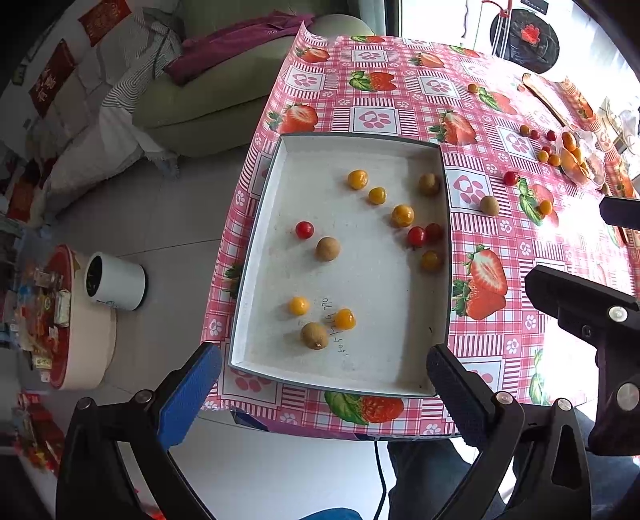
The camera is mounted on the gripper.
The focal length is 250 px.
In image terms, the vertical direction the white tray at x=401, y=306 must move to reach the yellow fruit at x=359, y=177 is up.
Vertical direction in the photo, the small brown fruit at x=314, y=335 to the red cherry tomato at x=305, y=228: up.
